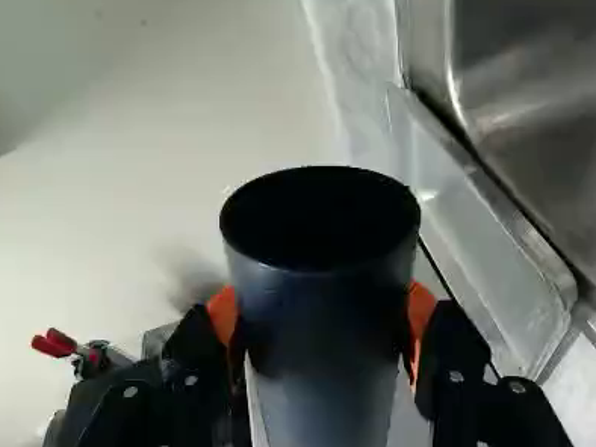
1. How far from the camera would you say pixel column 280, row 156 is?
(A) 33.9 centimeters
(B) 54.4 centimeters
B
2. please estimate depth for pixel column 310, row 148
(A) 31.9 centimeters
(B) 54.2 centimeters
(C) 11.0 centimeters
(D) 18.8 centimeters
B
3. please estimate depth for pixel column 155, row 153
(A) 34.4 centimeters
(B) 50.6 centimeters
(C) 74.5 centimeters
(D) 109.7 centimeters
B
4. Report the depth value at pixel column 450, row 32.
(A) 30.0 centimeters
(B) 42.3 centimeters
A
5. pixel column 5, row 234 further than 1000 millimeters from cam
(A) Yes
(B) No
B
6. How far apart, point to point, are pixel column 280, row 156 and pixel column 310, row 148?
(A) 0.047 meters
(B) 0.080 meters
A
